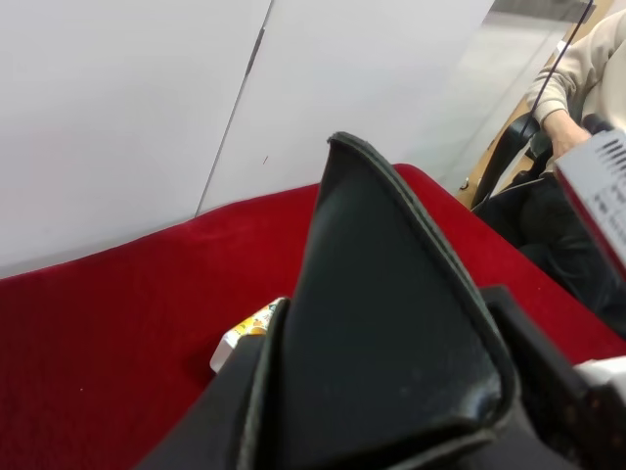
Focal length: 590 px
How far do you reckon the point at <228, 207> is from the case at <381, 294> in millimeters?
540

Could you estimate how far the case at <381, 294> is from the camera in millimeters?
87

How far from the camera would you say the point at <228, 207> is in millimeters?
616

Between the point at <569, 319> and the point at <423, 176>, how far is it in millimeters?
260

